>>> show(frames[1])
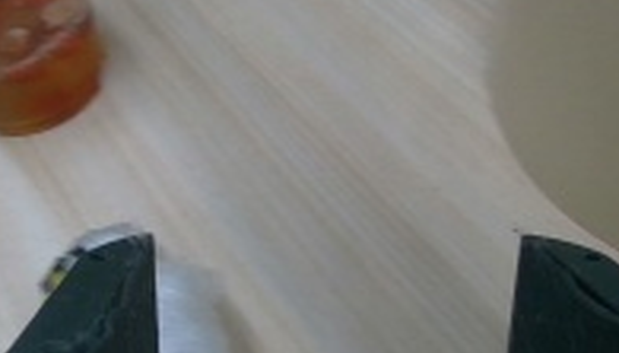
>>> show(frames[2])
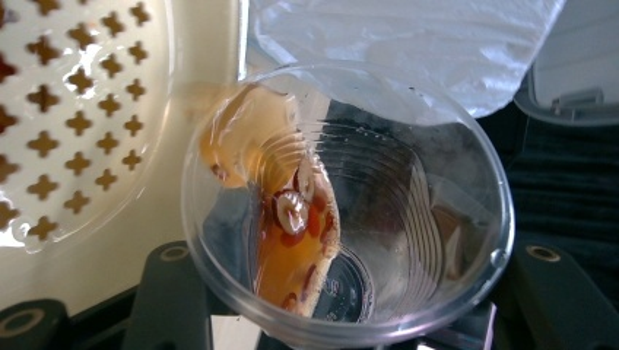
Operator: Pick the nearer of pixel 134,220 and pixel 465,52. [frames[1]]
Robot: pixel 134,220
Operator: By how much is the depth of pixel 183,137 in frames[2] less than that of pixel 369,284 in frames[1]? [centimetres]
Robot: 5.4
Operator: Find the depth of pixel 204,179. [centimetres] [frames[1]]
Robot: 19.4
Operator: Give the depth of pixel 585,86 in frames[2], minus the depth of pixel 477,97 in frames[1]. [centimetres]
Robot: 4.0
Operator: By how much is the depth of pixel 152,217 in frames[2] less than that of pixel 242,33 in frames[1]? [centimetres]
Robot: 11.9
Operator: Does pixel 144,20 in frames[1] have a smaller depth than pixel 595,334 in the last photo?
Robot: No
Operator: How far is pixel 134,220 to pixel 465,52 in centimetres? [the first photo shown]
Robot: 11.3
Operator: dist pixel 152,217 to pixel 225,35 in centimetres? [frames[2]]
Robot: 7.0
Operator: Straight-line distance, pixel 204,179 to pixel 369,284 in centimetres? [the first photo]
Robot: 5.6
